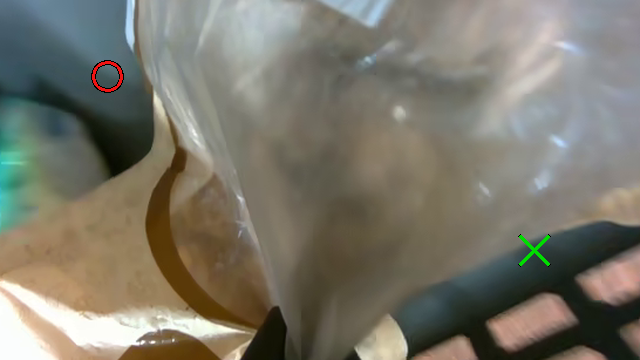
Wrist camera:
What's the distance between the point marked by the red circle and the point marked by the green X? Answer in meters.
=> 0.177 meters
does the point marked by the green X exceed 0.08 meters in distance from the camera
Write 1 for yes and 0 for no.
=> 1
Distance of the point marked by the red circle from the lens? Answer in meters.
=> 0.137 meters
